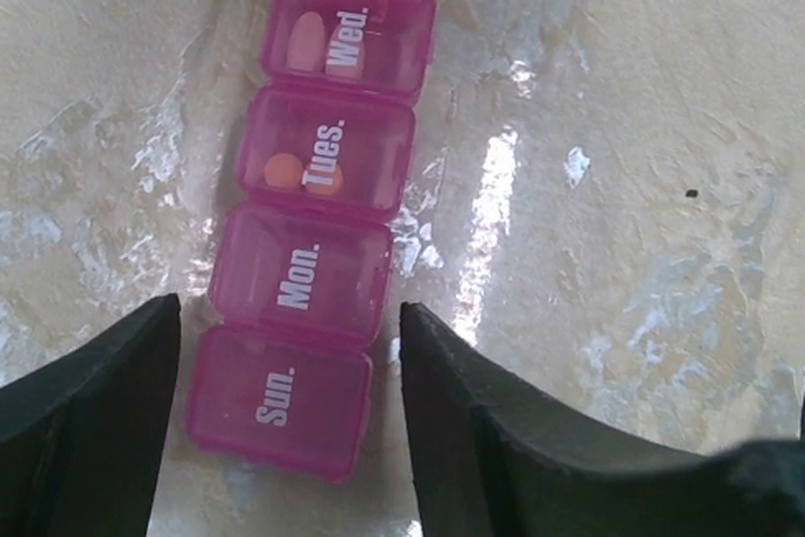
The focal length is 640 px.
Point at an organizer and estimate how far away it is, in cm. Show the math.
Location: (300, 280)
Opposite edges: (247, 118), (412, 147)
Size in pixels = √((412 - 247)² + (147 - 118)²) = 168 px
Actual size ≈ 4.0 cm
Distance = focal length × actual size / size in pixels = 640 × 4.0 / 168 = 15.2 cm
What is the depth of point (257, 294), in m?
0.146
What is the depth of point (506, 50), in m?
0.179
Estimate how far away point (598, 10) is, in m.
0.181
